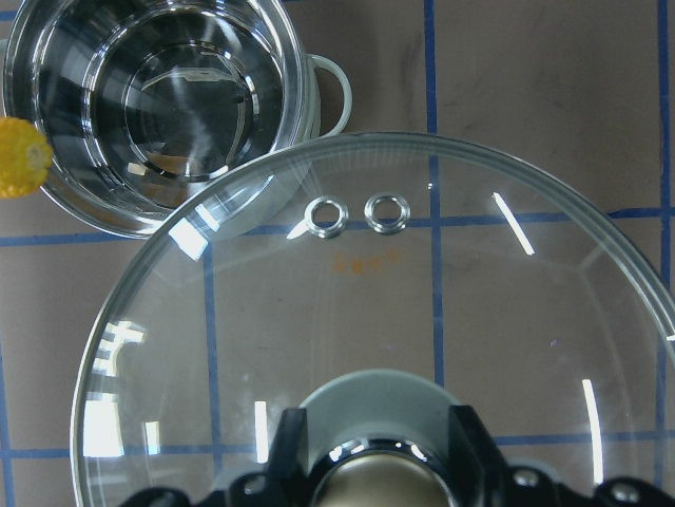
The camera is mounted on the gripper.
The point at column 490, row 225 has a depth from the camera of 0.494 m.
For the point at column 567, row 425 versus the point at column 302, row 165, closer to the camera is the point at column 302, row 165.
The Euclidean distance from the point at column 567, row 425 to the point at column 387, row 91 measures 0.393 m.
